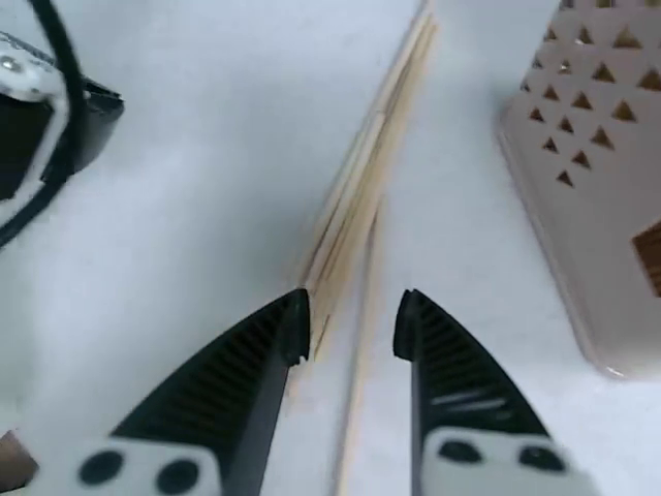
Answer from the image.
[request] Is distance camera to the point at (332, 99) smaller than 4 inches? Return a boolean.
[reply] False
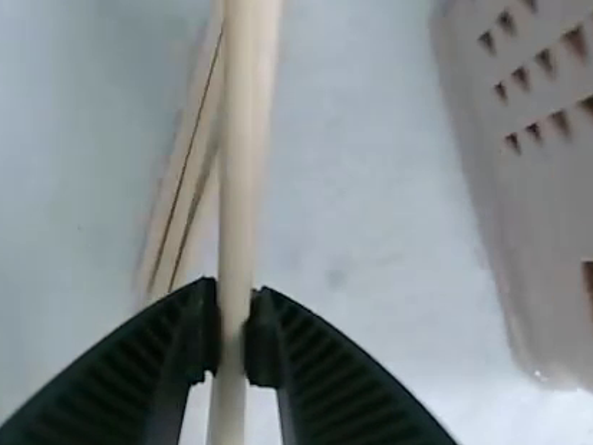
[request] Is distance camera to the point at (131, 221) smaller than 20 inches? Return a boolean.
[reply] True
